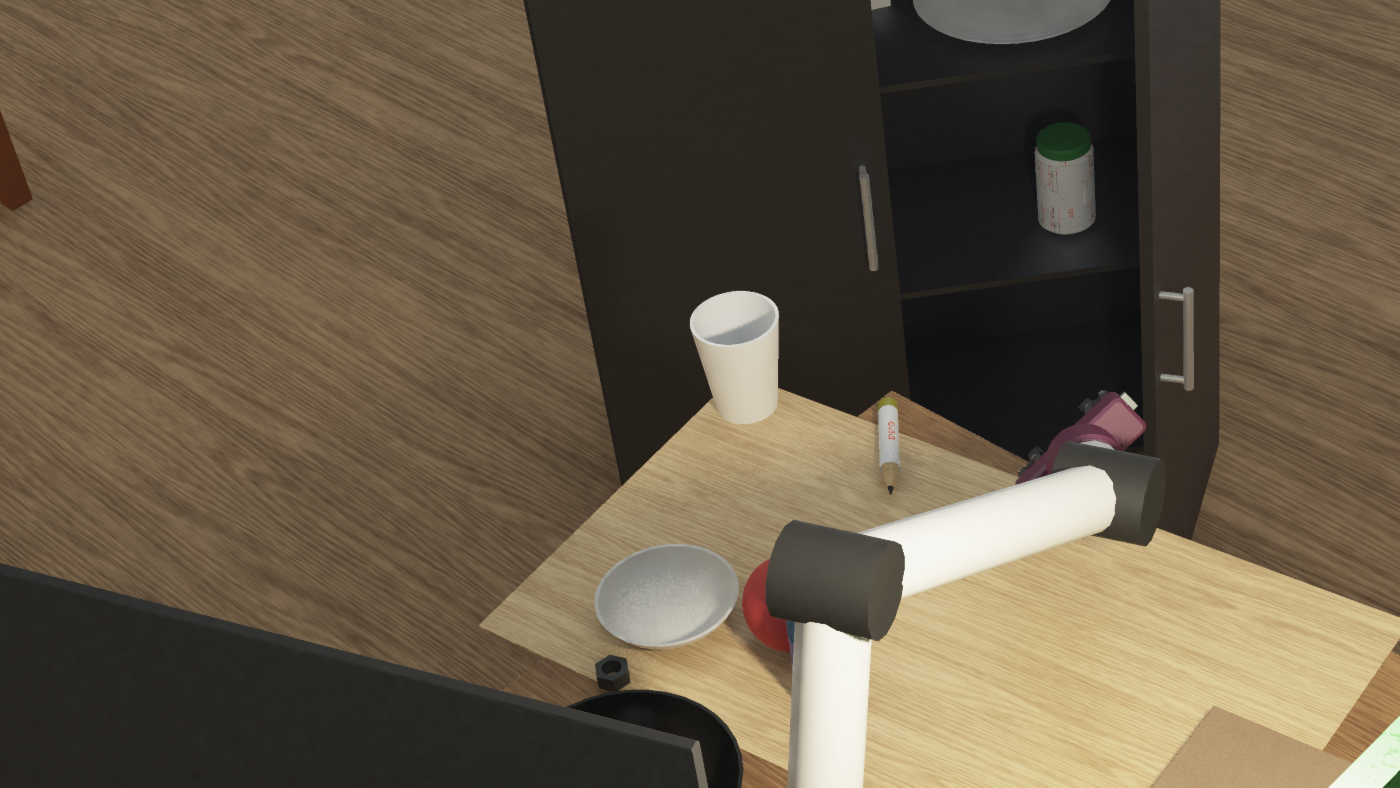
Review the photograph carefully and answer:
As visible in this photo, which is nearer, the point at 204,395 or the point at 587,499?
the point at 587,499

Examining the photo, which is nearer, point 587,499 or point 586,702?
point 586,702

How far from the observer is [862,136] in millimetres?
2844

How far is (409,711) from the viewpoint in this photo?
1301 millimetres

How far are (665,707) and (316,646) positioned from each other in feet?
2.07

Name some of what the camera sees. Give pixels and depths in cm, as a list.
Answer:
- nut (611,667): 200.0 cm
- cup (739,353): 215.3 cm

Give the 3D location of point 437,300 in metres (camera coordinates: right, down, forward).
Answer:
(-0.384, -0.137, 3.640)

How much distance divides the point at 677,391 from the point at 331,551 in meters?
0.53

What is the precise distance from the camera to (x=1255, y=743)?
1.81m

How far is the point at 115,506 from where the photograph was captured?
3.38 meters

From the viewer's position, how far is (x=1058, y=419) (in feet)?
10.65

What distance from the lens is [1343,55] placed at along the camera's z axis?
382.1cm

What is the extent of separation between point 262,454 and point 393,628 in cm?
42.5

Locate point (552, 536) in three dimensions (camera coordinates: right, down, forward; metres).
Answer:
(-0.191, 0.184, 3.214)

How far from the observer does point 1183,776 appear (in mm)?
1796

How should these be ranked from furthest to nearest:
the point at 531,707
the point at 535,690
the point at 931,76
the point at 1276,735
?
the point at 931,76 → the point at 535,690 → the point at 1276,735 → the point at 531,707

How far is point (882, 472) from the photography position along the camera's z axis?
213.1 centimetres

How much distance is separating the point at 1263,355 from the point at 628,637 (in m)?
1.54
